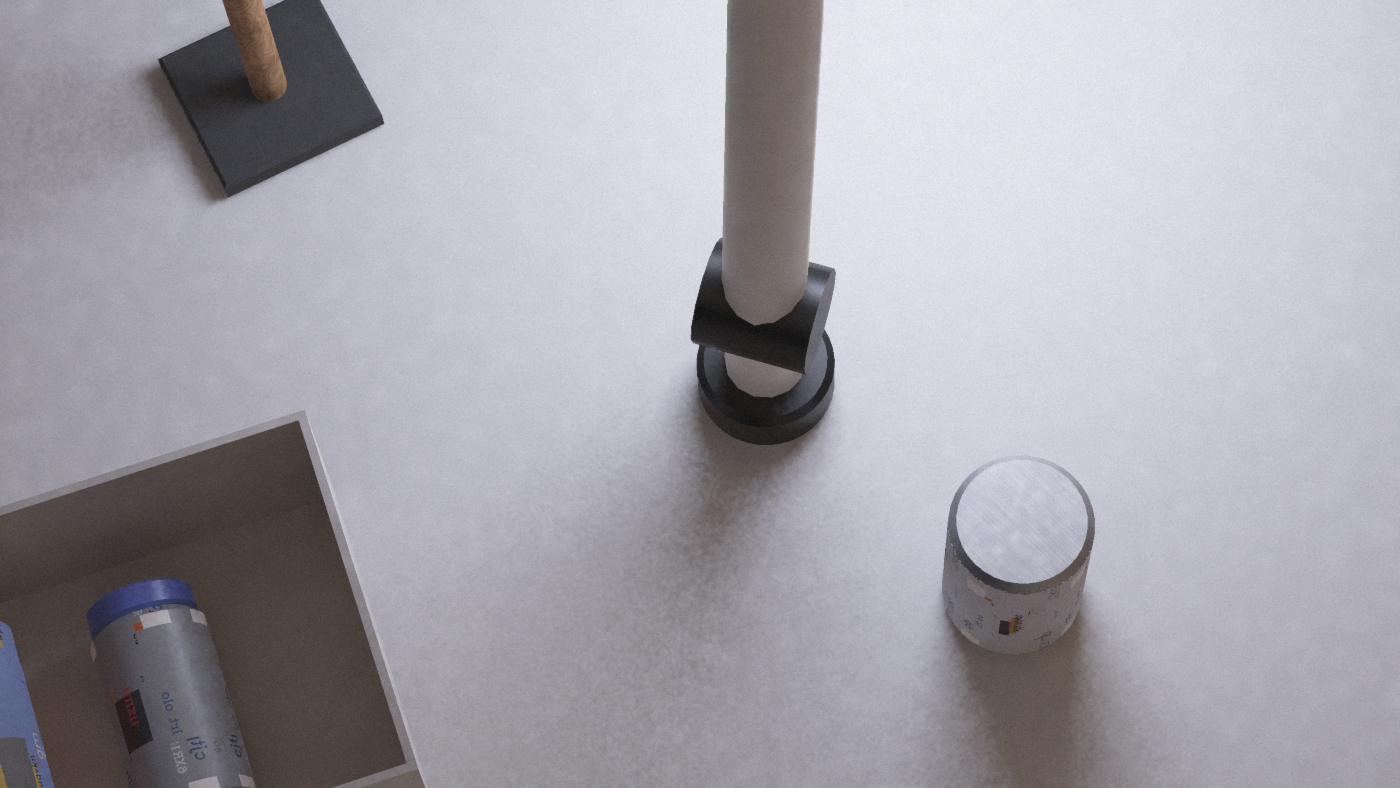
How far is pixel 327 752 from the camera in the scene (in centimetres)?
192.9

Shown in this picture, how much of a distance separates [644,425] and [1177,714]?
12.81 inches

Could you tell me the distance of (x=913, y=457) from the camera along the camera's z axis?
1982mm

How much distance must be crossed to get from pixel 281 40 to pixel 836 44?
31.3 cm

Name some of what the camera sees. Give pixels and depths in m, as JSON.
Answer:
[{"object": "can", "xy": [1017, 554], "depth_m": 1.844}]

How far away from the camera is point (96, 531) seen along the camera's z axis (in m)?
1.92

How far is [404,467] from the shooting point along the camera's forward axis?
198.9 centimetres

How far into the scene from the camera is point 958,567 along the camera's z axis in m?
1.86

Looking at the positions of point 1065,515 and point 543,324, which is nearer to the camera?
point 1065,515

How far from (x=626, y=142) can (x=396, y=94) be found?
13.4 centimetres

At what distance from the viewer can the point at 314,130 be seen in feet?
6.72

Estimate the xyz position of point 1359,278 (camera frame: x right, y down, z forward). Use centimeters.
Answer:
(36.1, -6.3, 201.3)

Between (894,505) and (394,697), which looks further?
(894,505)

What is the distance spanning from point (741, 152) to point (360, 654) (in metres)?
0.39

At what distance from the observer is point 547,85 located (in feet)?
6.79

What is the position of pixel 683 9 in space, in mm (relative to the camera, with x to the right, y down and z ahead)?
(-9, -218, 2086)

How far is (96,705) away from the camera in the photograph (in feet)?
6.37
